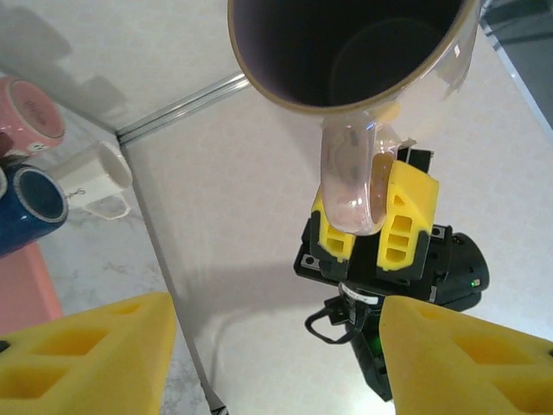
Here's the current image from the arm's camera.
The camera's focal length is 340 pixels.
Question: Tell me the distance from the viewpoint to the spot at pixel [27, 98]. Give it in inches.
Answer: approximately 14.9 inches

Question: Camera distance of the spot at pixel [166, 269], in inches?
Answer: approximately 33.0 inches

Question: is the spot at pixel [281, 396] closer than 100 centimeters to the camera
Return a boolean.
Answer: true

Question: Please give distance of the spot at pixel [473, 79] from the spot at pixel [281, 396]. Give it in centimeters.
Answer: approximately 87.6 centimeters

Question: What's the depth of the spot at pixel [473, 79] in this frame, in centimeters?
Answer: approximately 80.7 centimeters

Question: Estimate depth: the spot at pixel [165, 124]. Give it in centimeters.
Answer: approximately 89.7 centimeters

